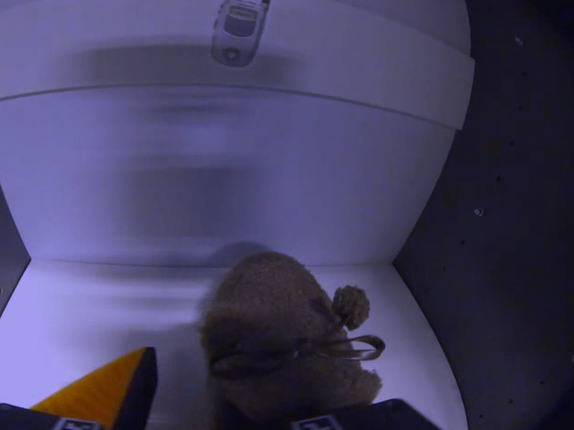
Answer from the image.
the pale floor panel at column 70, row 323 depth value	152 millimetres
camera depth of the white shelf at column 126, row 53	124 millimetres
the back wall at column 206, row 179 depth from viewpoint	190 millimetres
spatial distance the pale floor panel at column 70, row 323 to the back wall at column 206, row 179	154 millimetres
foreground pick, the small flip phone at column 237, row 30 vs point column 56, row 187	The small flip phone at column 237, row 30
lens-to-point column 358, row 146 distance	205 millimetres
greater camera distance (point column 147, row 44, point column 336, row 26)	Point column 336, row 26
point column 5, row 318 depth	130 millimetres
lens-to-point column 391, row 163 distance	221 millimetres
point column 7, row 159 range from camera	132 millimetres
